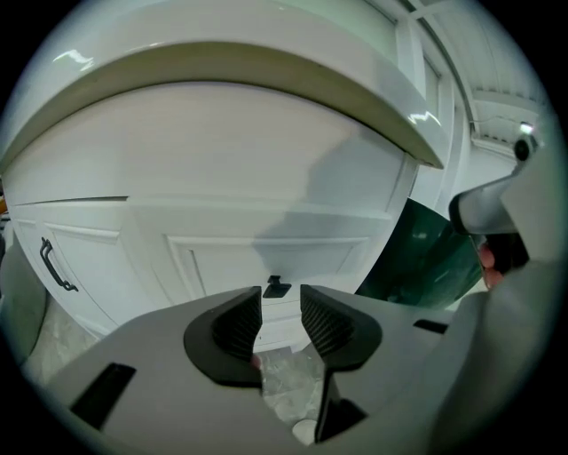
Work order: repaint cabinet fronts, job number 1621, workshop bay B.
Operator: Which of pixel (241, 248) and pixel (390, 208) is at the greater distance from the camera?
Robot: pixel (390, 208)
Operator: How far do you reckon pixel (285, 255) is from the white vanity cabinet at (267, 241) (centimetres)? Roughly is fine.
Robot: 3 centimetres
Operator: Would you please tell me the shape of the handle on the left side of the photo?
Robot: It is a long, slightly curved bar shape.
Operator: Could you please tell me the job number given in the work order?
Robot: Job number 1621
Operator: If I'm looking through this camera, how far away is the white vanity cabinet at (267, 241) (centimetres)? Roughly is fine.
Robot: 13 centimetres
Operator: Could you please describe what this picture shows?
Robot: A fisheye view from a gripper with dark ribbed fingers shows a white cabinet with panelled fronts and dark handles, with a dark green surface to the right.
